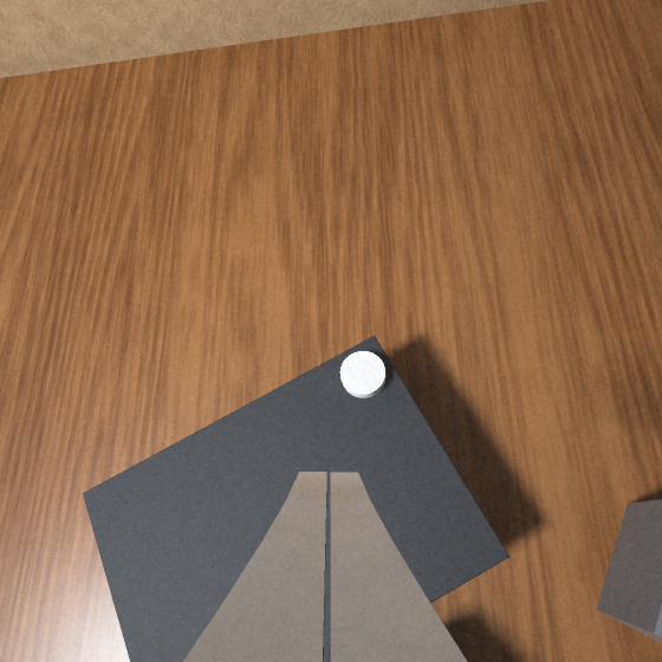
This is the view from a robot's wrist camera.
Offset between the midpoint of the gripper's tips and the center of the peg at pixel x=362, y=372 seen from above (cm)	7.9 cm
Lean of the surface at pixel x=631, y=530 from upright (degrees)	0°
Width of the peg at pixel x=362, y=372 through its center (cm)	2.7 cm
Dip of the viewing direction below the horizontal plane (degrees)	67°
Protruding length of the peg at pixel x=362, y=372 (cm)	0.9 cm
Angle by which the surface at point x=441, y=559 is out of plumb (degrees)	90°
